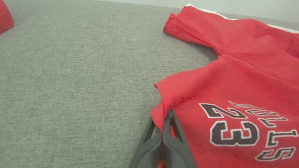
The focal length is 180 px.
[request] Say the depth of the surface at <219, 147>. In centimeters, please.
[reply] Roughly 11.0 cm.
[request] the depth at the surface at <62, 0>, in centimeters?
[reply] Depth: 33.8 cm.
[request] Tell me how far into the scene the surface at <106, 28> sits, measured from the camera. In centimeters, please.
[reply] Maybe 26.1 cm.
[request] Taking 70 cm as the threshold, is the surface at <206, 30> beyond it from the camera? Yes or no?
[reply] no
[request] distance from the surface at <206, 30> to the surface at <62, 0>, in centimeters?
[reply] Just about 25.3 cm.
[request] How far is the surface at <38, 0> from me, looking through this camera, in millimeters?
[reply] 327 mm, roughly.
